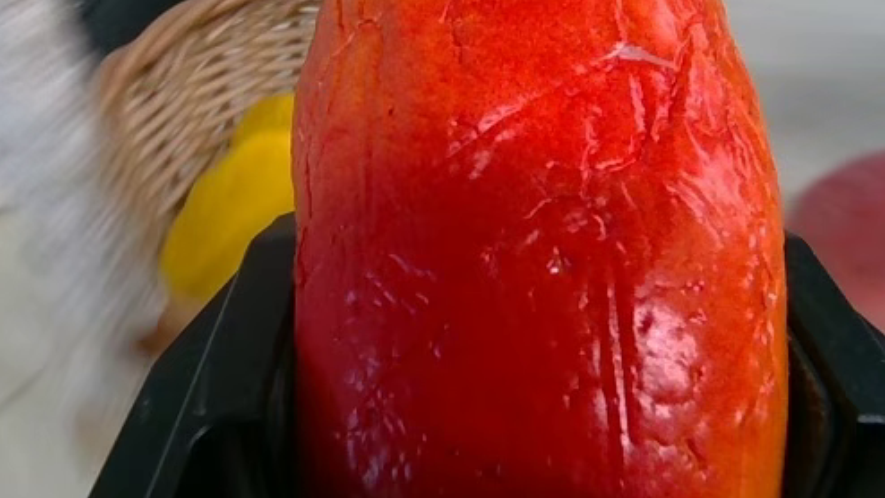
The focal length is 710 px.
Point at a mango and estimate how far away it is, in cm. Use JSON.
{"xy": [543, 223], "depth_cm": 5.6}
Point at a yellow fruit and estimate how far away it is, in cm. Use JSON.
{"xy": [230, 208], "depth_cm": 22.4}
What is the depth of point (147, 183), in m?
0.25
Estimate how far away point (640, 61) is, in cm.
6.0
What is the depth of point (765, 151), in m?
0.07
